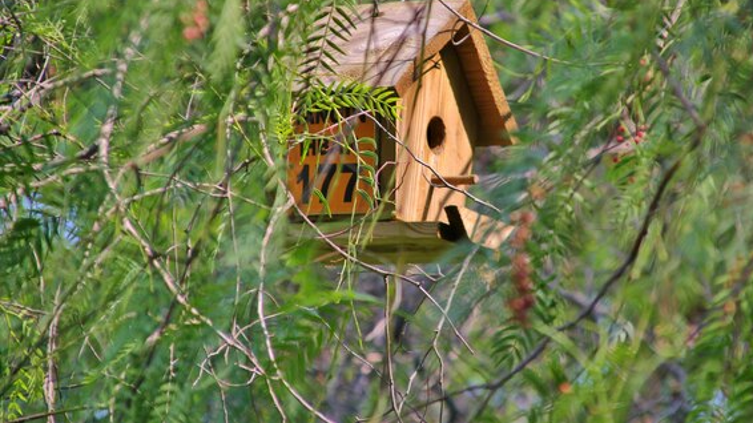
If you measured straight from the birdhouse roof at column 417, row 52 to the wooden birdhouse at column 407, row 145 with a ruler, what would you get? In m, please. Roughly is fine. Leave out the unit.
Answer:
0.1
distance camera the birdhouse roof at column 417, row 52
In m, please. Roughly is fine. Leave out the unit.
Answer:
1.8
